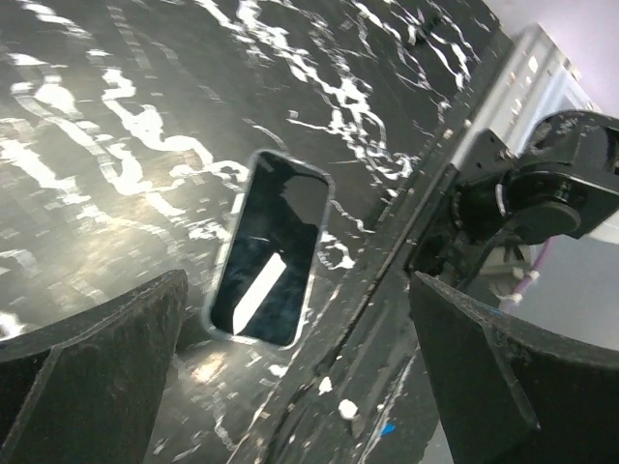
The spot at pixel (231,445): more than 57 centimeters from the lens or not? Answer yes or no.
no
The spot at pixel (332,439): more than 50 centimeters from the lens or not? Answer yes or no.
no
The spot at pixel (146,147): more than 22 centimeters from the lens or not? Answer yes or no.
yes
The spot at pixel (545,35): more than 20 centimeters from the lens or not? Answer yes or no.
yes
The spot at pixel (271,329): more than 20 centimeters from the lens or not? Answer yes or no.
yes
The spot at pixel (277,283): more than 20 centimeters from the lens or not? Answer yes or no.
yes
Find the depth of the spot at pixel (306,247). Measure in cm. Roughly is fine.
31 centimeters
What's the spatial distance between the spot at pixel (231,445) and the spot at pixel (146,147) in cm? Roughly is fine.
23 centimeters
